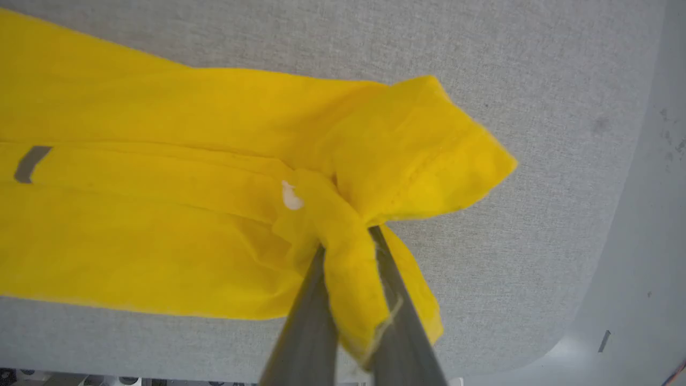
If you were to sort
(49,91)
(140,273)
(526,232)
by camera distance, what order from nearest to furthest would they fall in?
1. (49,91)
2. (140,273)
3. (526,232)

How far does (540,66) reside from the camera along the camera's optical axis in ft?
0.542

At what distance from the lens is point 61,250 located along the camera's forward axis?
0.420ft

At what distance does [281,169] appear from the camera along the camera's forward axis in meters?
0.137

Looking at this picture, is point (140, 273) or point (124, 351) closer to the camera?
point (140, 273)

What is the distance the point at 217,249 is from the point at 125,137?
0.070 m

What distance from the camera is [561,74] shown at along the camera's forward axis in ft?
0.557

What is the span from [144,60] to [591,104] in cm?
27.4

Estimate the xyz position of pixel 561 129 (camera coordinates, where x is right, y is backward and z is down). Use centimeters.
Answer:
(15.1, -17.8, -4.3)

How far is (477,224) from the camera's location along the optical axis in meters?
0.176

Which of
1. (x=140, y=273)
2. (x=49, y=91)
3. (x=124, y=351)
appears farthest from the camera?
(x=124, y=351)

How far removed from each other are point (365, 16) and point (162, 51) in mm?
102

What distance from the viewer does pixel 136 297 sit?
0.139 meters

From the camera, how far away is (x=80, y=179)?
0.399 ft

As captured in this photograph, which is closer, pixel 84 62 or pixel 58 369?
pixel 84 62

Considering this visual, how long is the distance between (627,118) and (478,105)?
137 mm

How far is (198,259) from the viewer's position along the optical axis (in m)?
0.140

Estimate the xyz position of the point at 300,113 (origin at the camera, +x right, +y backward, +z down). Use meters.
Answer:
(-0.021, -0.133, -0.039)

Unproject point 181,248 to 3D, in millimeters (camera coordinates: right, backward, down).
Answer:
(-85, -138, 30)

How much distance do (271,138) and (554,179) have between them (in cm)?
19.5

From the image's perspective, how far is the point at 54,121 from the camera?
11.4 cm

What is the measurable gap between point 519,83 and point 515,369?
0.783ft
